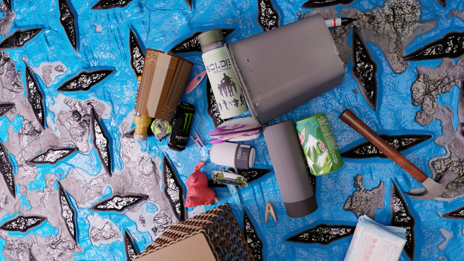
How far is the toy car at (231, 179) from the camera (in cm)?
92.1
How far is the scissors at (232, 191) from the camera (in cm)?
95.0
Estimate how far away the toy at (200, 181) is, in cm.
95.4
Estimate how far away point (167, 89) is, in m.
0.831
